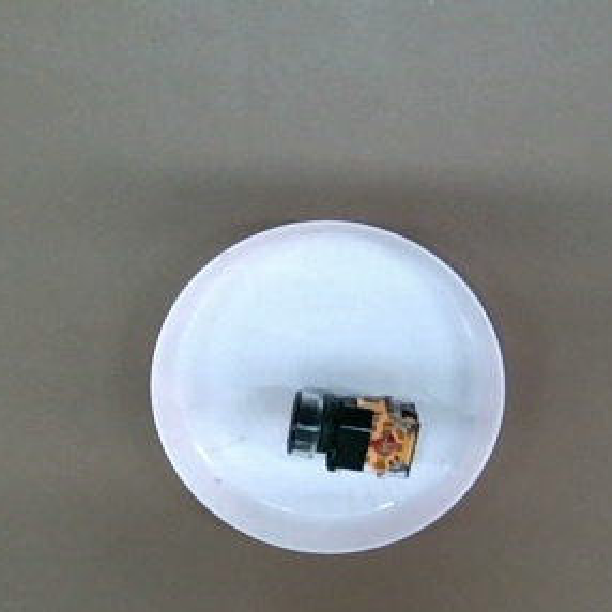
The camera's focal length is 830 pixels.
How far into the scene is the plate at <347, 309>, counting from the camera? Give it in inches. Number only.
17
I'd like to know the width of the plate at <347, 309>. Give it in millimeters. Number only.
184
